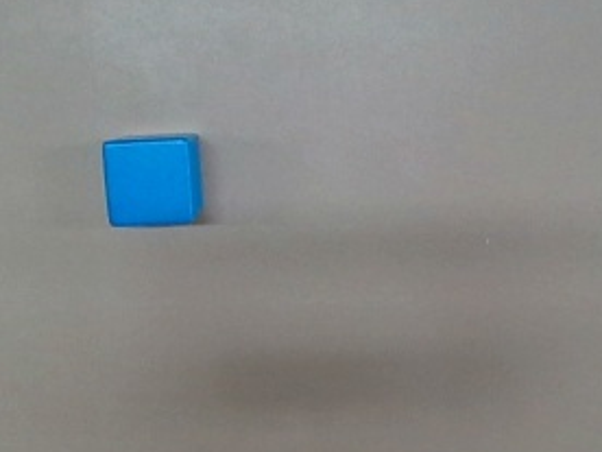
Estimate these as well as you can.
Question: The spot at pixel (524, 49) is how far from the camera?
a. 520 millimetres
b. 855 millimetres
c. 1405 millimetres
Answer: a. 520 millimetres

Question: The spot at pixel (546, 420) is how far from the camera?
a. 559 millimetres
b. 386 millimetres
Answer: a. 559 millimetres

Question: The spot at pixel (387, 105) is how far from the camera?
a. 275 millimetres
b. 1012 millimetres
c. 143 millimetres
d. 527 millimetres
Answer: d. 527 millimetres

Question: The spot at pixel (574, 402) is how far from the camera?
a. 161 millimetres
b. 1037 millimetres
c. 557 millimetres
d. 299 millimetres
Answer: c. 557 millimetres

Question: The spot at pixel (522, 29) is how far from the camera?
a. 518 millimetres
b. 1129 millimetres
Answer: a. 518 millimetres

Question: The spot at pixel (206, 156) is how far from the camera?
a. 534 millimetres
b. 301 millimetres
Answer: a. 534 millimetres

